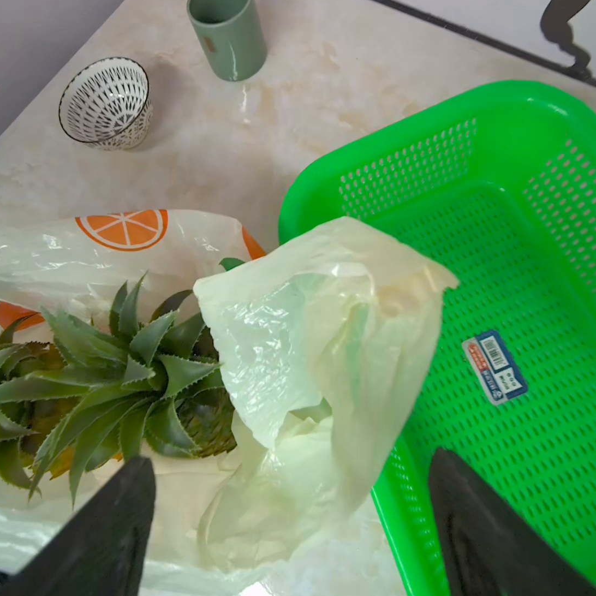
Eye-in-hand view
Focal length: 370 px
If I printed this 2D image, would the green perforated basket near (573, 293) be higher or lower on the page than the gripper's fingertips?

higher

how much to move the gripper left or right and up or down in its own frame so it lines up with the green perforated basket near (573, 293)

right: 25.9 centimetres, then down: 8.2 centimetres

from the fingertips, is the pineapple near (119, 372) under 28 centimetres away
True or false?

true

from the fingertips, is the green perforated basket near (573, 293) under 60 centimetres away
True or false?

true

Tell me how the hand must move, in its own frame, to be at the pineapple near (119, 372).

left: 8.9 centimetres, then down: 4.0 centimetres, then forward: 8.2 centimetres

